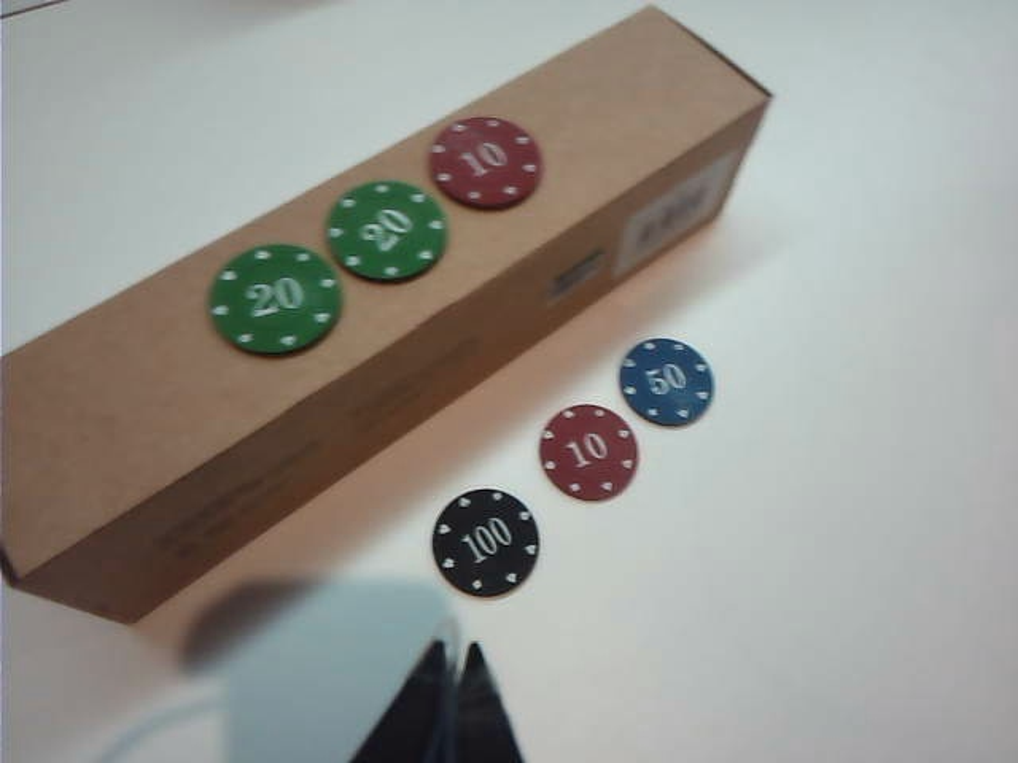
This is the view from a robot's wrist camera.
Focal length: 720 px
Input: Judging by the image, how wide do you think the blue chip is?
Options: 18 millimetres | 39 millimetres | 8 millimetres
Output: 39 millimetres
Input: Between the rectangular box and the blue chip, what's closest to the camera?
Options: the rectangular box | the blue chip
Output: the rectangular box
